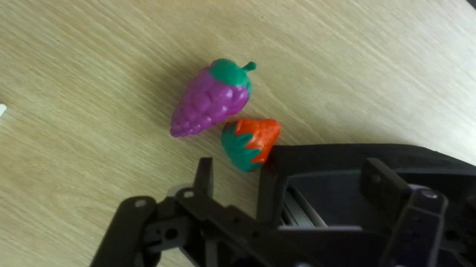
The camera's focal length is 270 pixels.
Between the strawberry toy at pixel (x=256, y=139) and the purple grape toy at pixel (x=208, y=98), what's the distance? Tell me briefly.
Just about 47 millimeters.
